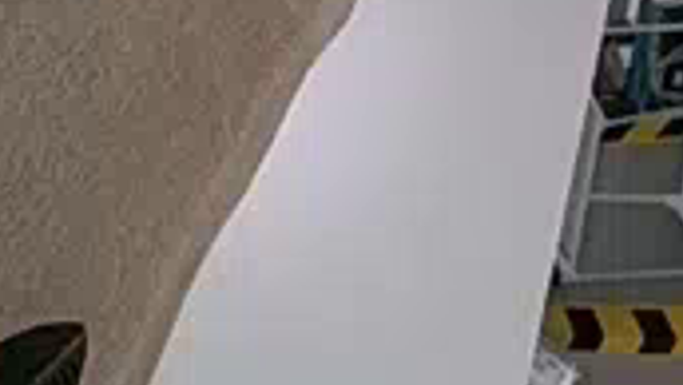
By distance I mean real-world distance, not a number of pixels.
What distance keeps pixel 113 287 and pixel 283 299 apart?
0.076 meters

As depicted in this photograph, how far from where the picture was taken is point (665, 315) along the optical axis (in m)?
2.110

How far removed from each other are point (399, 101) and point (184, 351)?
0.165 m

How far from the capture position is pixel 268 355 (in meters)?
0.326

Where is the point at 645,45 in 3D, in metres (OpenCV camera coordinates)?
(0.955, -0.460, 2.611)

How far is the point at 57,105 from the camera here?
0.871ft

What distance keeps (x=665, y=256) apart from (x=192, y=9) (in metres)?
2.074

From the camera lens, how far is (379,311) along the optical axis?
38.0 cm

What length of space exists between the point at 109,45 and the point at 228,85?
1.96 inches

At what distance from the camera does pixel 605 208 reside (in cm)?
235.1

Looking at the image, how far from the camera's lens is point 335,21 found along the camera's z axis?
0.360m

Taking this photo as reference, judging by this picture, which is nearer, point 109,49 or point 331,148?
point 109,49

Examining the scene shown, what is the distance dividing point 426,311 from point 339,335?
0.066m

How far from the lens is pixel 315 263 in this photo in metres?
0.348

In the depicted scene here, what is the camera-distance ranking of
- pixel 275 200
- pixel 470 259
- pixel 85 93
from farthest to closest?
1. pixel 470 259
2. pixel 275 200
3. pixel 85 93

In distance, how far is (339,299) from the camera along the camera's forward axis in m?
0.359

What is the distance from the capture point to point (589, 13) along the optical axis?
23.11 inches

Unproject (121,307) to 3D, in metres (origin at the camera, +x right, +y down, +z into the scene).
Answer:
(-0.068, 0.035, 0.279)

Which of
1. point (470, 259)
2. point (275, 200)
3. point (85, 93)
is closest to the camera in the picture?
point (85, 93)

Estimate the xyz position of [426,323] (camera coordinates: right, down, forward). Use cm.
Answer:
(4.1, 6.1, 40.9)

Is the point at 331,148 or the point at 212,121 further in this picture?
the point at 331,148
